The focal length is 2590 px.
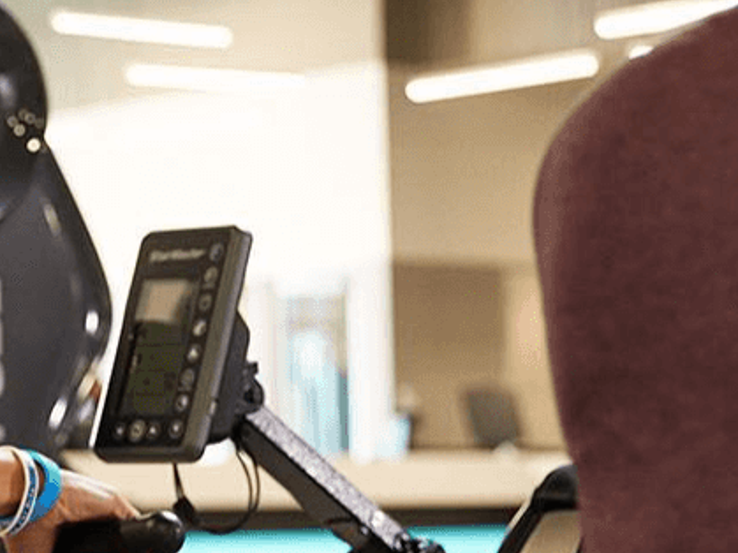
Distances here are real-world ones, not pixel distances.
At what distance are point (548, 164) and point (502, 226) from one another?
35.6 feet

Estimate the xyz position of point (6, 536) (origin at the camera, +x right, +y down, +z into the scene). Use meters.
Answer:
(-0.25, 0.18, 1.81)

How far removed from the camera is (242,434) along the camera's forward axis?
202 cm

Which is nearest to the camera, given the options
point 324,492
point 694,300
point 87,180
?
point 694,300

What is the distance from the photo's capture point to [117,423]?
198 centimetres

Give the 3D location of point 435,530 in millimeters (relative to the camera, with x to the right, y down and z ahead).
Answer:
(210, 813, 8363)

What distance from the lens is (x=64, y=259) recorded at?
3.50 metres

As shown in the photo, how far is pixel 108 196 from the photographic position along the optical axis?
10.6m

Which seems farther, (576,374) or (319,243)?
(319,243)

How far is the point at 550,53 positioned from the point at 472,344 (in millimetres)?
1413

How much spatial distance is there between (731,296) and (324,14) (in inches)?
420

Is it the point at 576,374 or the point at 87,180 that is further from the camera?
the point at 87,180

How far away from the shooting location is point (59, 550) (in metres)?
1.83

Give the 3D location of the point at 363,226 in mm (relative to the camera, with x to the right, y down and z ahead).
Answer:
(-26, -221, 11465)

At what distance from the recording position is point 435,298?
11.6m

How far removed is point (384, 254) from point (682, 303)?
34.0 ft

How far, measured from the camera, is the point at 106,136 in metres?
10.7

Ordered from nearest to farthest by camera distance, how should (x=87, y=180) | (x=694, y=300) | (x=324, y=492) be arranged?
(x=694, y=300) → (x=324, y=492) → (x=87, y=180)

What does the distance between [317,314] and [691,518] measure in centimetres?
998

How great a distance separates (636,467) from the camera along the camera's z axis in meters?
1.14

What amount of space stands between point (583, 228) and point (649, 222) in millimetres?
37

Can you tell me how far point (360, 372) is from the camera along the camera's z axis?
1112cm
